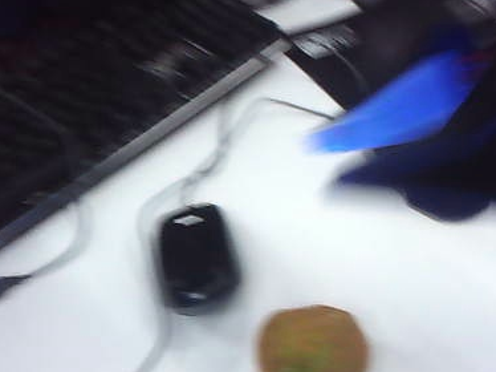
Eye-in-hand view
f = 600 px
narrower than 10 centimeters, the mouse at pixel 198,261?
Yes.

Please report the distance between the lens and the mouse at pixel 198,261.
39.3 centimeters.

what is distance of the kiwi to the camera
34.3 centimeters.

